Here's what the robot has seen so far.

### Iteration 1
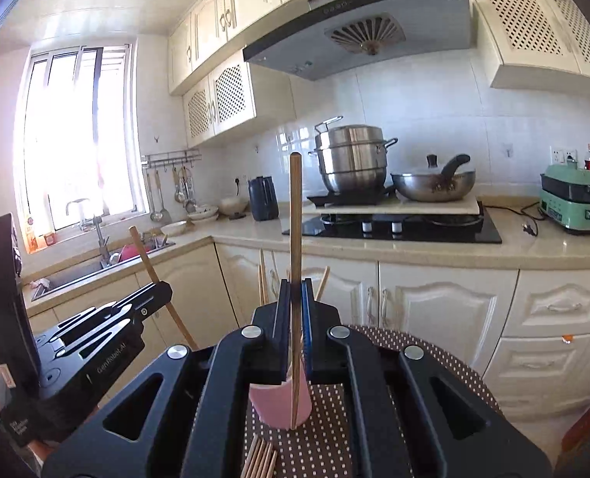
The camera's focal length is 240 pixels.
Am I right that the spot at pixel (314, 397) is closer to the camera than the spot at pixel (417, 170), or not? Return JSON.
{"estimate": true}

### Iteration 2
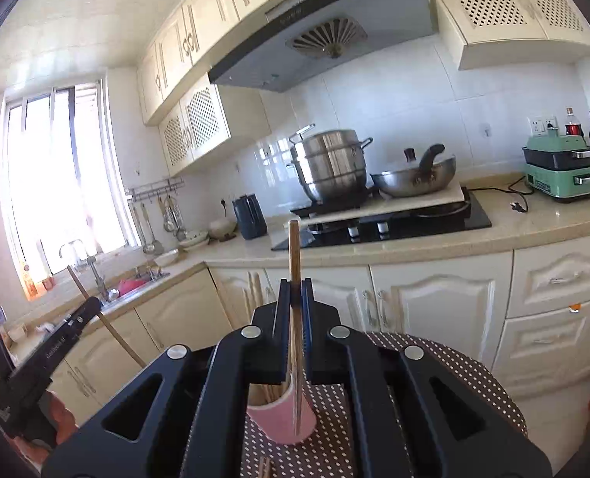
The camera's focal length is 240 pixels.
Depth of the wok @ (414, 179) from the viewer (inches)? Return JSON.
{"estimate_in": 24.4}
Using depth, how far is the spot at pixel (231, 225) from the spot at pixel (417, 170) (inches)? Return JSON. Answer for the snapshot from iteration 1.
{"estimate_in": 38.7}
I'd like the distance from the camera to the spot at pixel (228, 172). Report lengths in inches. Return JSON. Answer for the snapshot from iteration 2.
{"estimate_in": 64.6}
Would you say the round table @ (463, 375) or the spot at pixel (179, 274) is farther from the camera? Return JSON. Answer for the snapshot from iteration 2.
{"estimate": "spot at pixel (179, 274)"}
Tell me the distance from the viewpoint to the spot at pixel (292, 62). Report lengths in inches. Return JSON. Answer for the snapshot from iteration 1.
{"estimate_in": 34.4}
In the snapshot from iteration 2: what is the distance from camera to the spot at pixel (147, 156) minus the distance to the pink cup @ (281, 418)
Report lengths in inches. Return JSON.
{"estimate_in": 45.8}
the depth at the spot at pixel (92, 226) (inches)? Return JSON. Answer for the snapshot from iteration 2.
{"estimate_in": 45.3}
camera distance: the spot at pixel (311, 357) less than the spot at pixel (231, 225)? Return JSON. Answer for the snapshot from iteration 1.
{"estimate": true}
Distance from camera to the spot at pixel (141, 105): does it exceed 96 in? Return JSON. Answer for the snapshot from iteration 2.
{"estimate": false}
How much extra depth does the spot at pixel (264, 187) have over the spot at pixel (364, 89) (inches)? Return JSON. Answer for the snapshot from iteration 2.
{"estimate_in": 23.2}
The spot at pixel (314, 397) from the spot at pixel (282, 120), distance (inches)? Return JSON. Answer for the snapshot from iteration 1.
{"estimate_in": 52.7}
